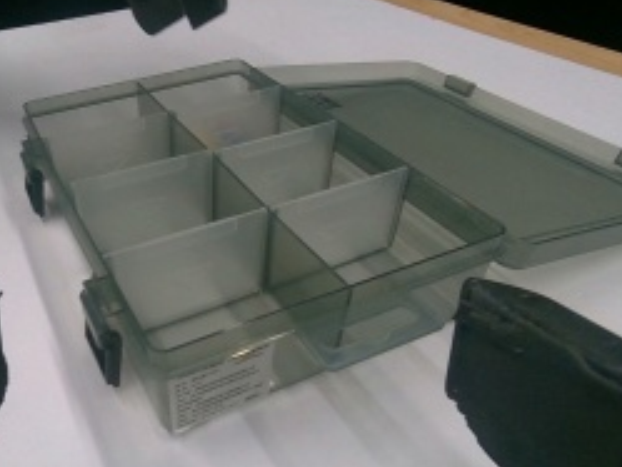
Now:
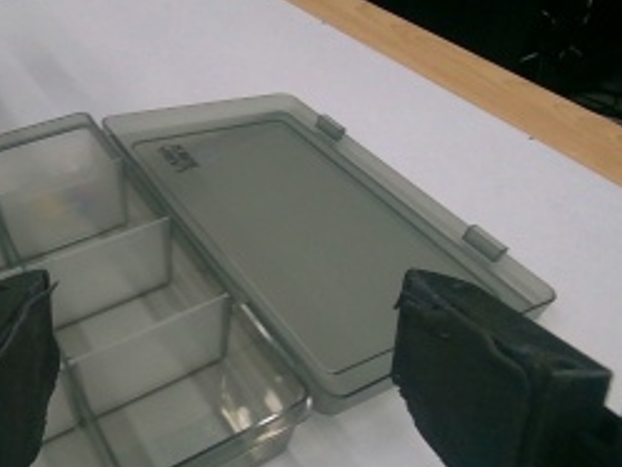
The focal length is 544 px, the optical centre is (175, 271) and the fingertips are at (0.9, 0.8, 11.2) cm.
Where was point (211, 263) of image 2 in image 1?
[375, 155]
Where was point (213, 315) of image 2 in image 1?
[392, 186]
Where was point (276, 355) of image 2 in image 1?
[462, 210]
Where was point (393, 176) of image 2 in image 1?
[531, 117]
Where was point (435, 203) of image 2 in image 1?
[582, 134]
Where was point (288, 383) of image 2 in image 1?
[477, 226]
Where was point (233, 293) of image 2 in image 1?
[411, 168]
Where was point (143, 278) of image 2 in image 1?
[305, 172]
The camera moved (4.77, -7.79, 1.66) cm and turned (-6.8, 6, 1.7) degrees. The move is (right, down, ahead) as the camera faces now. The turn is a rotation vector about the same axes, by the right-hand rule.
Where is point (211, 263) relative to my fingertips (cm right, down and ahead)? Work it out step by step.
In image 1: (375, 155)
Lens distortion: small
With the camera's turn undone = (375, 155) rotated by (6.8, -6, -1.7) degrees = (313, 85)
Shift in y = 85 - 263 = -178 px
Pixels from centre = 85 - 271 = -186 px
Depth = (focal length * move down - pixels from centre * move ahead) / shift = (544 * (-7.79) - (-186) * 1.66) / (-178) = (-4237.76 - (-308.76)) / (-178) = -3929 / (-178) = 22.1 cm
Right of the camera = (x - centre x) * depth / focal length = (211 - 175) * 22.1 / 544 = 1.5 cm
Down from the camera = (y - centre y) * depth / focal length = (263 - 271) * 22.1 / 544 = -0.3 cm
Offset = (right, down, depth) - fingertips = (1.5, -0.3, 22.1) - (0.9, 0.8, 11.2) = (0.6, -1.1, 10.9) cm
If I closed now, would that point be between the fingertips? no
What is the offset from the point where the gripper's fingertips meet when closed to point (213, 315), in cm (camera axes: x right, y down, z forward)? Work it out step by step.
In image 1: (392, 186)
Lens distortion: small
With the camera's turn undone = (392, 186) rotated by (6.8, -6, -1.7) degrees = (330, 117)
Shift in y = 117 - 315 = -198 px
Pixels from centre = 117 - 271 = -154 px
Depth = (focal length * move down - pixels from centre * move ahead) / shift = (544 * (-7.79) - (-154) * 1.66) / (-198) = (-4237.76 - (-255.64)) / (-198) = -3982.12 / (-198) = 20.1 cm
Right of the camera = (x - centre x) * depth / focal length = (213 - 175) * 20.1 / 544 = 1.4 cm
Down from the camera = (y - centre y) * depth / focal length = (315 - 271) * 20.1 / 544 = 1.6 cm
Offset = (right, down, depth) - fingertips = (1.4, 1.6, 20.1) - (0.9, 0.8, 11.2) = (0.5, 0.8, 8.9) cm
If I closed now, would that point be between the fingertips? no
